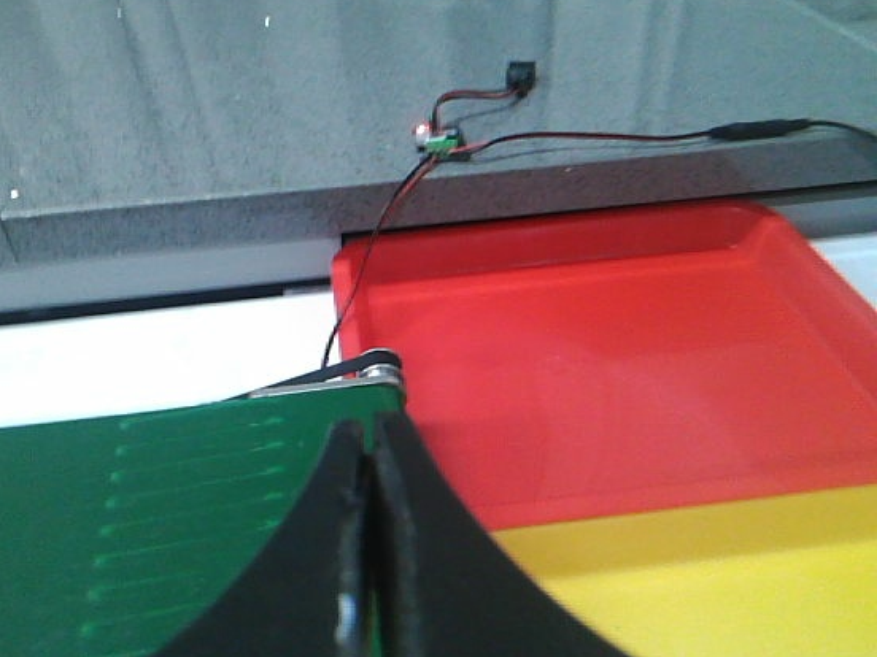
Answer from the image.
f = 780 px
Query: Is the gripper's left side, from the camera's view, the side facing the yellow strip at [766, 578]?
A. yes B. no
Result: B
Query: A vertical line starts at the photo's centre and slides sideways. To reach a side edge without ever crossing the yellow strip at [766, 578], which way should it slide, right or left?
A. right B. left
Result: B
